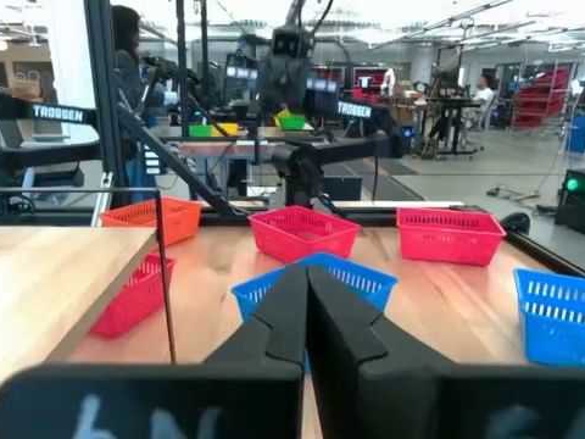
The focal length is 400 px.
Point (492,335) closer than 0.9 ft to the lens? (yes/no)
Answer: no
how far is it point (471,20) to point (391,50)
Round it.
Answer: 3 ft
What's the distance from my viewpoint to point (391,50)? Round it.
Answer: 16 ft
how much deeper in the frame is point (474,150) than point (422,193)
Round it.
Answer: 5 ft
